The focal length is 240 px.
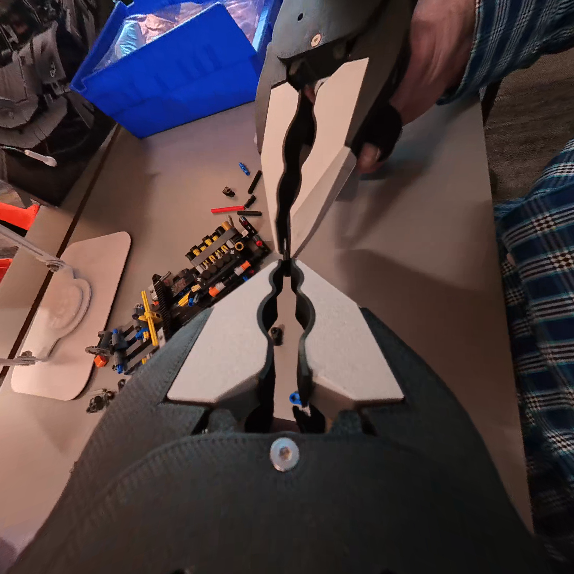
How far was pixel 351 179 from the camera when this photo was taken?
0.779 feet

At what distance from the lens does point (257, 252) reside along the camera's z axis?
240mm

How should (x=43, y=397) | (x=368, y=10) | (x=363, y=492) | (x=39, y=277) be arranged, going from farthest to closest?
(x=39, y=277) > (x=43, y=397) > (x=368, y=10) > (x=363, y=492)

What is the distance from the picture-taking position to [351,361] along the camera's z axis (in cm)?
7.3

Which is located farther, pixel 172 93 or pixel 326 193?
pixel 172 93

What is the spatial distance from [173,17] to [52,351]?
1.757 feet

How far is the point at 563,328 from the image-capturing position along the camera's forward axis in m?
0.119

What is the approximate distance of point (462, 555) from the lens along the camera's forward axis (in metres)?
0.038

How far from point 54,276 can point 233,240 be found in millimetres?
350

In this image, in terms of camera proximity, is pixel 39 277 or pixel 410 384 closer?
pixel 410 384

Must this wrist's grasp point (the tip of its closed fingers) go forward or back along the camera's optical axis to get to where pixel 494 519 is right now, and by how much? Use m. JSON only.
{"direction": "back", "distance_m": 0.108}

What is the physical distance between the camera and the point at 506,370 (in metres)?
0.147

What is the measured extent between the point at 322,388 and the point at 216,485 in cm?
3.3

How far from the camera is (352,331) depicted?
84 millimetres

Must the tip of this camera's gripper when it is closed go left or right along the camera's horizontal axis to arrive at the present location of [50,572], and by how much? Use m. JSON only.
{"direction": "left", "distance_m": 0.036}

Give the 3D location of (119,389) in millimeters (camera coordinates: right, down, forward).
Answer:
(-173, 106, 249)

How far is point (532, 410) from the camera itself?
0.143 meters

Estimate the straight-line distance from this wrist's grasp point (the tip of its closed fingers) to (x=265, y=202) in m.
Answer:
0.145

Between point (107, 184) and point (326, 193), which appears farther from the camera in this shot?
point (107, 184)

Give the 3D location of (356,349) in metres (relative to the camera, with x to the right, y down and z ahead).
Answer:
(0.022, 0.020, 0.077)

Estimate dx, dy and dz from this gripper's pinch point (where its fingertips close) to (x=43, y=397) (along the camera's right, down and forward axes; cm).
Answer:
(-30.4, 15.4, 14.9)

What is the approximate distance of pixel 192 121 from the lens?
39.0cm

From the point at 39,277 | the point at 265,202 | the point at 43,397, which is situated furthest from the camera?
the point at 39,277

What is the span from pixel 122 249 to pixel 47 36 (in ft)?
1.308

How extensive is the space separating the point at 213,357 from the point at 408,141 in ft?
0.847

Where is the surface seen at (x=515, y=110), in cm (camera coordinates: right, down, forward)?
(90.9, -70.1, 95.8)

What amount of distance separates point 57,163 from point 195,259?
45.0 centimetres
